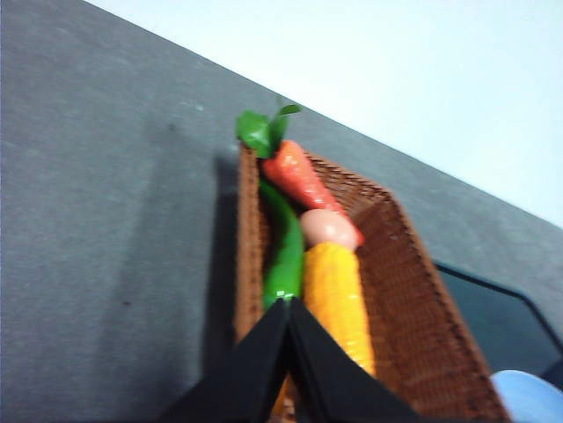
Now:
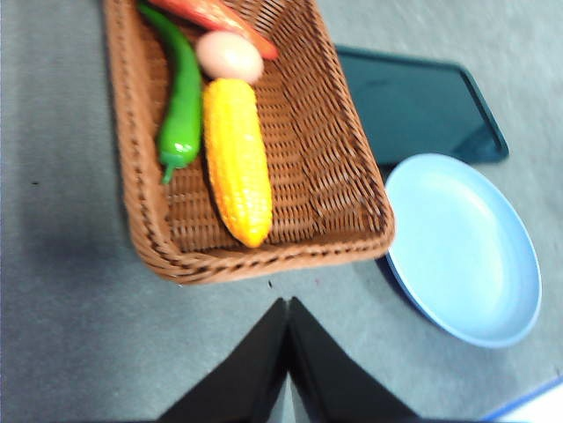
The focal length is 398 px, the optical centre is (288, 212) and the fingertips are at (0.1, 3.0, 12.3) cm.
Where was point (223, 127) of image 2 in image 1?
[328, 283]
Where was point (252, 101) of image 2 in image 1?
[355, 265]
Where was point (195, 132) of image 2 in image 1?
[296, 286]
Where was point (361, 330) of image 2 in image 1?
out of view
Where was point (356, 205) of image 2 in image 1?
[465, 406]
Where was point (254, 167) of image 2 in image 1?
[359, 327]
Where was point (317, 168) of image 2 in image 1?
[409, 356]
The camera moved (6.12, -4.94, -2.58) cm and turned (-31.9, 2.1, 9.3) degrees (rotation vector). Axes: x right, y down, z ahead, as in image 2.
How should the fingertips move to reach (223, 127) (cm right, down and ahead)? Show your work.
Match in image 1: (328, 283)
Lens distortion: small
With the camera's turn undone = (328, 283) rotated by (31.9, -2.1, -9.3) degrees = (308, 47)
Disparity in x = 308 − 223 = 85 px
Pixels from centre = 308 − 288 = 20 px
Depth = (focal length × move right − pixels from centre × move ahead) ÷ disparity = (398 × 6.12 − 20 × (-2.58)) ÷ 85 = (2435.76 − (-51.6)) ÷ 85 = 2487.36 ÷ 85 = 29.3 cm
Right of the camera = (x − centre x) × depth ÷ focal length = (223 − 288) × 29.3 ÷ 398 = -4.8 cm
Down from the camera = (y − centre y) × depth ÷ focal length = (127 − 212) × 29.3 ÷ 398 = -6.3 cm
Offset = (right, down, depth) − fingertips = (-4.8, -6.3, 29.3) − (0.1, 3.0, 12.3) = (-4.9, -9.3, 17.0) cm
If I closed now, would that point be between the fingertips? no
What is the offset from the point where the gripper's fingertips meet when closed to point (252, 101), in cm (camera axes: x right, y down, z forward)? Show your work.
Match in image 1: (355, 265)
Lens distortion: small
With the camera's turn undone = (355, 265) rotated by (31.9, -2.1, -9.3) degrees = (334, 22)
Disparity in x = 334 − 252 = 82 px
Pixels from centre = 334 − 288 = 46 px
Depth = (focal length × move right − pixels from centre × move ahead) ÷ disparity = (398 × 6.12 − 46 × (-2.58)) ÷ 82 = (2435.76 − (-118.68)) ÷ 82 = 2554.44 ÷ 82 = 31.2 cm
Right of the camera = (x − centre x) × depth ÷ focal length = (252 − 288) × 31.2 ÷ 398 = -2.8 cm
Down from the camera = (y − centre y) × depth ÷ focal length = (101 − 212) × 31.2 ÷ 398 = -8.7 cm
Offset = (right, down, depth) − fingertips = (-2.8, -8.7, 31.2) − (0.1, 3.0, 12.3) = (-2.9, -11.7, 18.9) cm
If I closed now, would that point be between the fingertips? no
